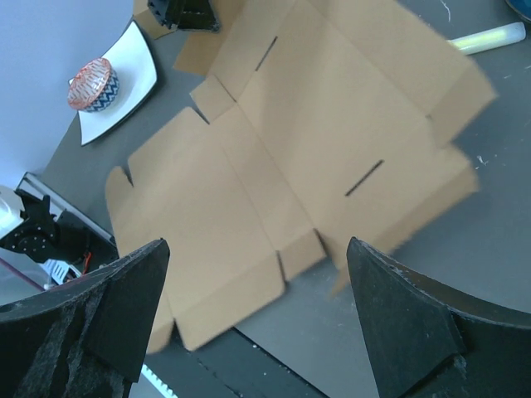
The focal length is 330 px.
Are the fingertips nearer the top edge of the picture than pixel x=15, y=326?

Yep.

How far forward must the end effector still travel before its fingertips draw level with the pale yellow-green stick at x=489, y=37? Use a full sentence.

The fingertips would draw level with the pale yellow-green stick at x=489, y=37 after a forward move of 31.1 cm.

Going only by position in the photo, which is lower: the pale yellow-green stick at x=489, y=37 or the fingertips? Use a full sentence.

In the photo, the fingertips appear lower than the pale yellow-green stick at x=489, y=37.

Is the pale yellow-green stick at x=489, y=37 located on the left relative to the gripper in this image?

Nope

